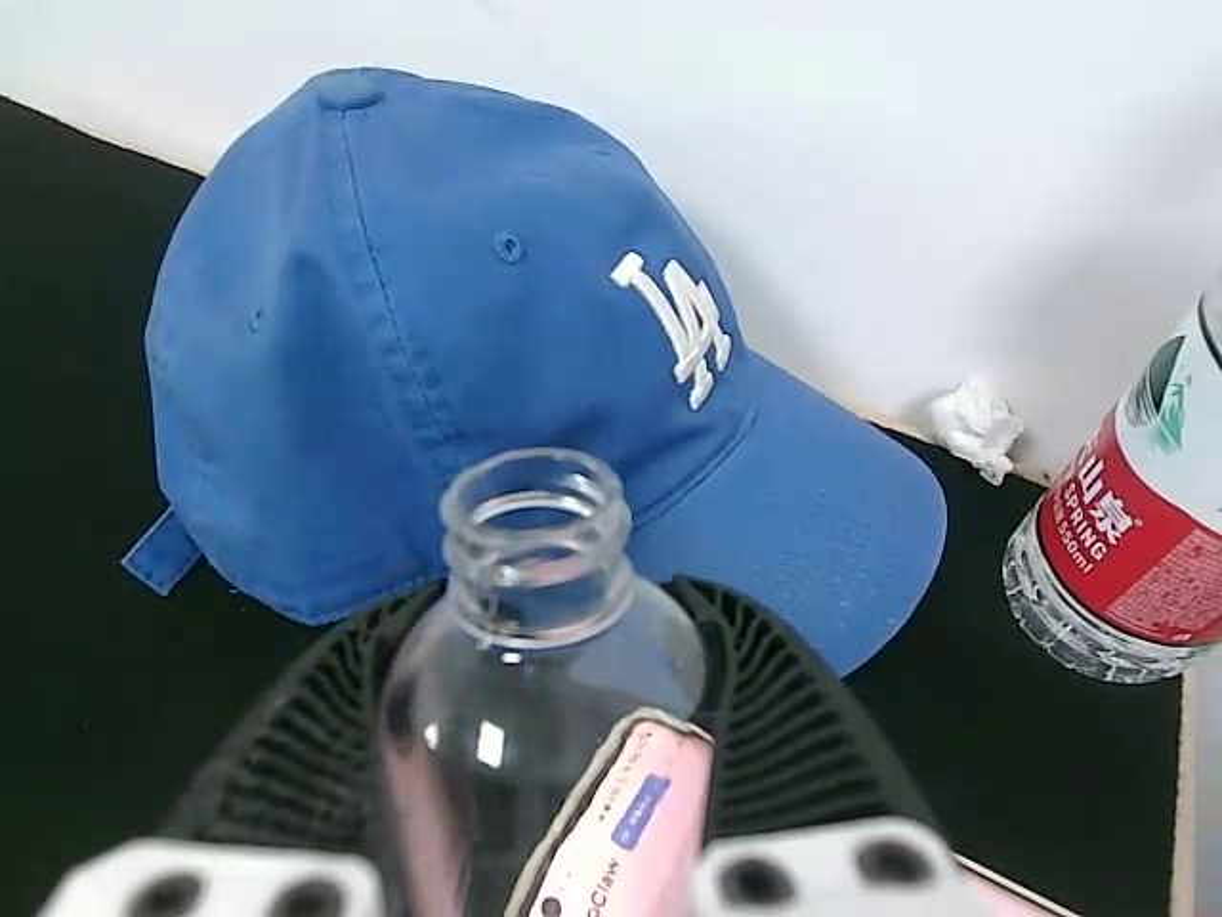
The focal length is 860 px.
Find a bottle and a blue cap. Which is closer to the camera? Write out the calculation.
Bottle: pixel (541, 692), depth: about 10.3 cm
Blue cap: pixel (422, 277), depth: about 20.4 cm
Compare the depths: 10.3 < 20.4
Closer to the camera: bottle
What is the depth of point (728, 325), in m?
0.257
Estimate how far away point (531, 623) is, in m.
0.104
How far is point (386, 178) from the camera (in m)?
0.203
